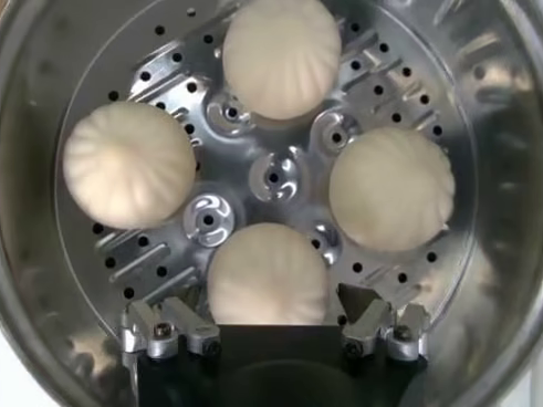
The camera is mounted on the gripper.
The distance between the lens and the surface at (290, 55) is 0.213 metres.
The 3D distance between the surface at (290, 55) and the surface at (352, 43) comes to 0.067 metres.
In this image, the depth of the surface at (474, 269) is roughly 0.230 metres.
Judging by eye, the surface at (330, 159) is 0.247 metres from the camera.
The camera depth at the surface at (189, 80) is 0.244 metres.
Measured from the camera, the surface at (147, 249) is 0.233 metres away.
